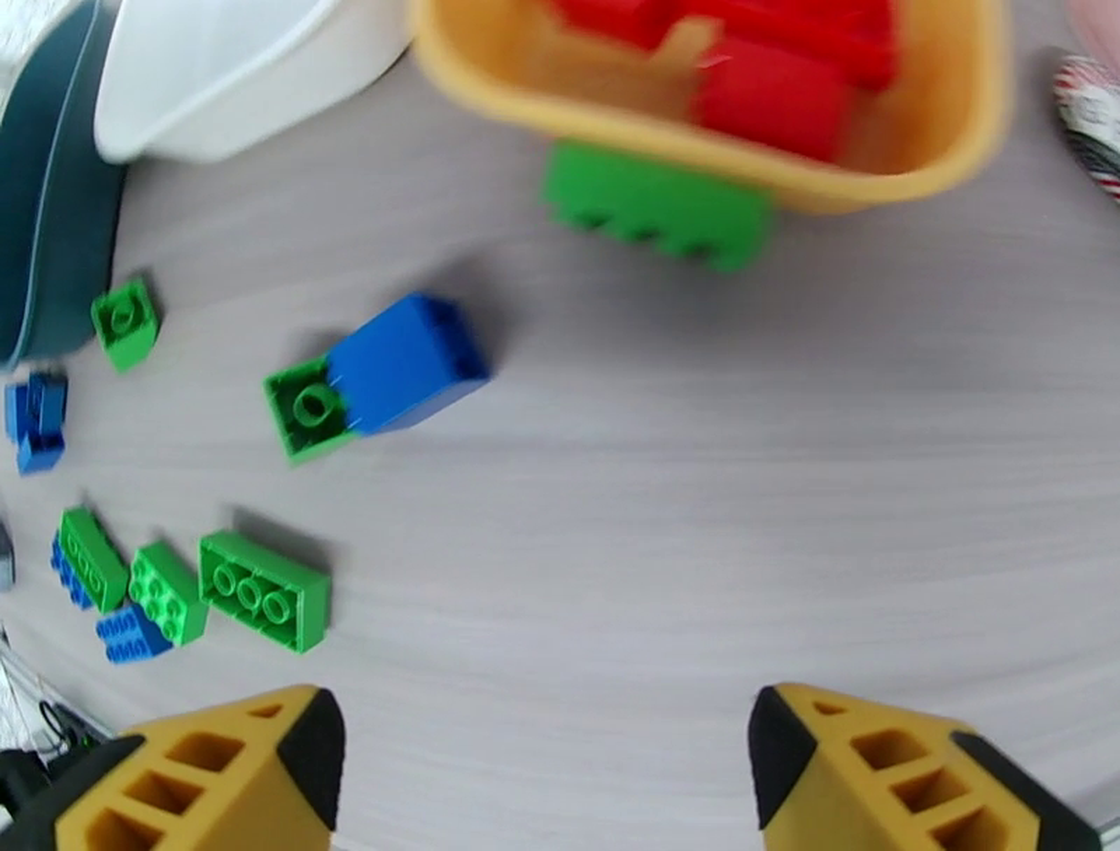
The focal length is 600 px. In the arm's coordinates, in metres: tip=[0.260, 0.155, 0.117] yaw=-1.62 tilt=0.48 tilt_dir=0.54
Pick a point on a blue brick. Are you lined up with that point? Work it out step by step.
Blue brick: pixel (406, 360)
Spot straight below the gripper: (653, 555)
Error right in the picture ~ -0.069 m
Error up in the picture ~ 0.064 m
Picture right, in the arm's axes = (cos(yaw), sin(yaw)) = (cos(-1.62), sin(-1.62)) = (-0.049, -0.999)
Picture up, in the arm's axes = (-sin(yaw), cos(yaw)) = (0.999, -0.049)
Move = error right * picture right + error up * picture up = -0.069 * (-0.049, -0.999) + 0.064 * (0.999, -0.049) = (0.067, 0.066) m
Target = tip + move = (0.260, 0.155) + (0.067, 0.066) = (0.327, 0.221) m
Length of the move = sqrt(0.067**2 + 0.066**2) = 0.094 m
Lined up (within 0.02 m)? 0.094 >= 0.02, so no
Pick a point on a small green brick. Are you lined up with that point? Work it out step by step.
Small green brick: pixel (305, 408)
Spot straight below the gripper: (653, 555)
Error right in the picture ~ -0.121 m
Error up in the picture ~ 0.049 m
Picture right, in the arm's axes = (cos(yaw), sin(yaw)) = (cos(-1.62), sin(-1.62)) = (-0.049, -0.999)
Picture up, in the arm's axes = (-sin(yaw), cos(yaw)) = (0.999, -0.049)
Move = error right * picture right + error up * picture up = -0.121 * (-0.049, -0.999) + 0.049 * (0.999, -0.049) = (0.055, 0.118) m
Target = tip + move = (0.260, 0.155) + (0.055, 0.118) = (0.315, 0.273) m
Length of the move = sqrt(0.055**2 + 0.118**2) = 0.130 m
Lined up (within 0.02 m)? 0.130 >= 0.02, so no
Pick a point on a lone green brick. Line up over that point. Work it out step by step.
Lone green brick: pixel (125, 324)
Spot straight below the gripper: (653, 555)
Error right in the picture ~ -0.252 m
Error up in the picture ~ 0.094 m
Picture right, in the arm's axes = (cos(yaw), sin(yaw)) = (cos(-1.62), sin(-1.62)) = (-0.049, -0.999)
Picture up, in the arm's axes = (-sin(yaw), cos(yaw)) = (0.999, -0.049)
Move = error right * picture right + error up * picture up = -0.252 * (-0.049, -0.999) + 0.094 * (0.999, -0.049) = (0.106, 0.247) m
Target = tip + move = (0.260, 0.155) + (0.106, 0.247) = (0.366, 0.402) m
Length of the move = sqrt(0.106**2 + 0.247**2) = 0.269 m
Lined up already (within 0.02 m)? 0.269 >= 0.02, so no
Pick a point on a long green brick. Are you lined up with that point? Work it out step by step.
Long green brick: pixel (660, 206)
Spot straight below the gripper: (653, 555)
Error right in the picture ~ 0.007 m
Error up in the picture ~ 0.103 m
Picture right, in the arm's axes = (cos(yaw), sin(yaw)) = (cos(-1.62), sin(-1.62)) = (-0.049, -0.999)
Picture up, in the arm's axes = (-sin(yaw), cos(yaw)) = (0.999, -0.049)
Move = error right * picture right + error up * picture up = 0.007 * (-0.049, -0.999) + 0.103 * (0.999, -0.049) = (0.103, -0.012) m
Target = tip + move = (0.260, 0.155) + (0.103, -0.012) = (0.363, 0.143) m
Length of the move = sqrt(0.103**2 + (-0.012)**2) = 0.104 m
Lined up (within 0.02 m)? 0.104 >= 0.02, so no
